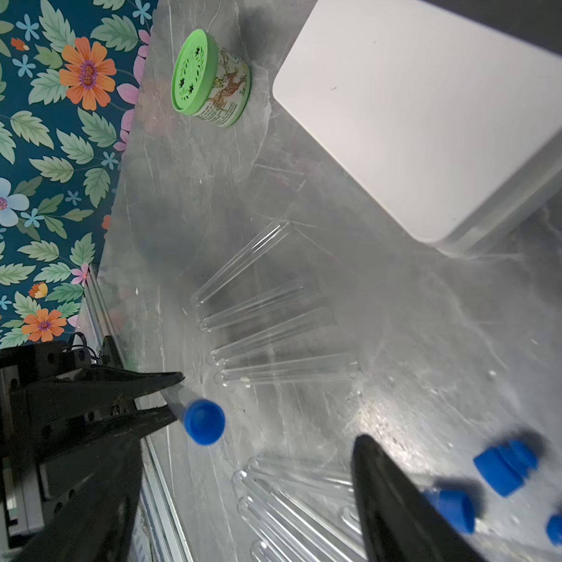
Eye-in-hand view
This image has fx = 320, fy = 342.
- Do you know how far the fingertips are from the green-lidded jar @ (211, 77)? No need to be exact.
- Roughly 28 cm.
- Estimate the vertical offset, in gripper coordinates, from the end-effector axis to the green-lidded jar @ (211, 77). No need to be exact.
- Up 11 cm.
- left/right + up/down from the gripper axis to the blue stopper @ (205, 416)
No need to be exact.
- Left 1 cm, then down 2 cm.
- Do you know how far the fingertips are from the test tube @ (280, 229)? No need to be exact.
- Roughly 19 cm.
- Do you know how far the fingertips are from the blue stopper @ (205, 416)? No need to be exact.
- Roughly 4 cm.
